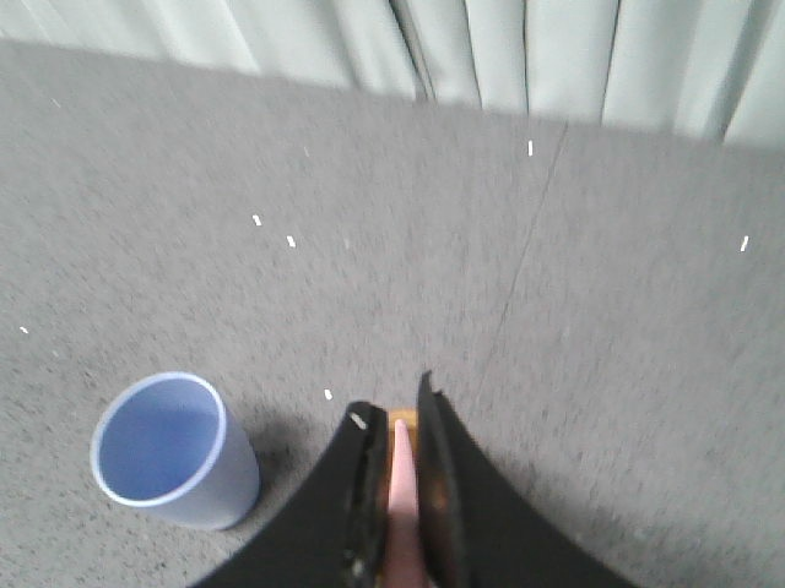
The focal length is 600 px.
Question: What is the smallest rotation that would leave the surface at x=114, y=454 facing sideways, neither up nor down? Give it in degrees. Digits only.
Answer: 11

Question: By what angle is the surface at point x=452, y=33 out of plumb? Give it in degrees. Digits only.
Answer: 1

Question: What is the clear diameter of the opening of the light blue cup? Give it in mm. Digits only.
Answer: 72

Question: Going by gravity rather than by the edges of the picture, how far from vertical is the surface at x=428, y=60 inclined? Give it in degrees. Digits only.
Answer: 10

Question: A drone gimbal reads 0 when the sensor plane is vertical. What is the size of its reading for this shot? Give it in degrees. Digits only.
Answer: 55

